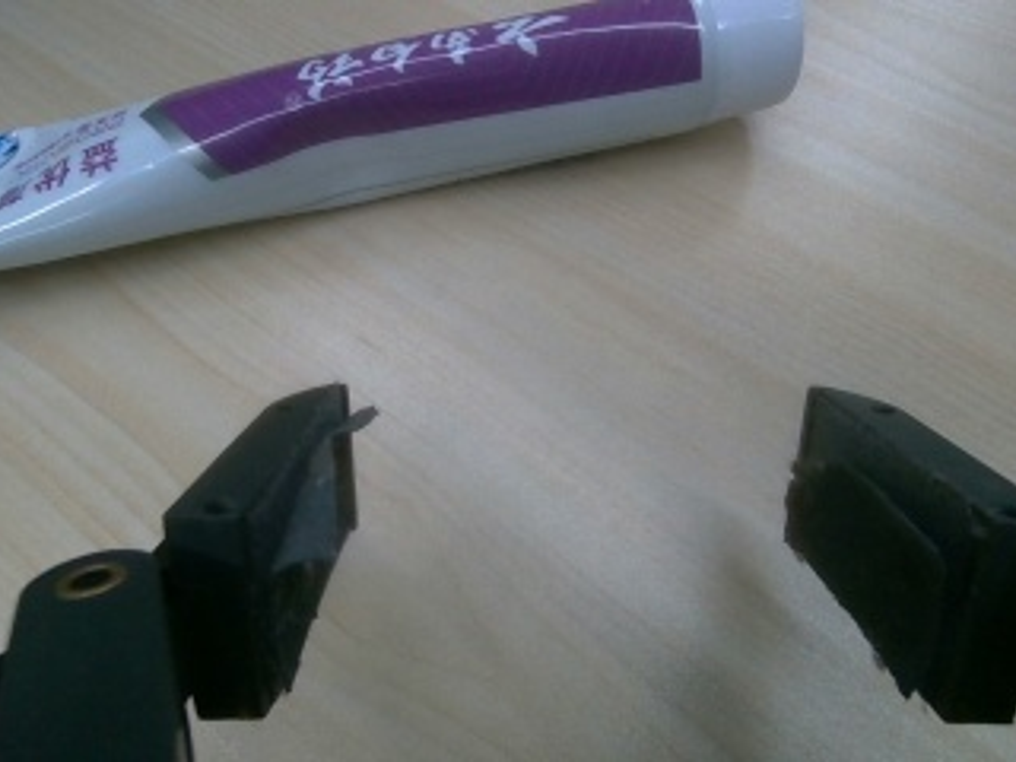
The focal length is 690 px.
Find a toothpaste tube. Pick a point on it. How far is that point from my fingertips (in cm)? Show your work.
Where the fingertips would meet: pixel (564, 421), depth ≈ 11.2 cm
Toothpaste tube: pixel (414, 112), depth ≈ 13.8 cm
Forward = object depth - fingertip depth = 13.8 - 11.2 = 2.6 cm
Right of the fingertips ≈ -2.8 cm
Down from the fingertips ≈ -6.0 cm
Total distance = √(forward² + right² + down²) = √(2.6² + (-2.8)² + (-6.0)²) = 7.1 cm
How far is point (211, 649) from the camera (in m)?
0.064
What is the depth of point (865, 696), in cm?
11.3
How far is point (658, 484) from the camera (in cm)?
13.0
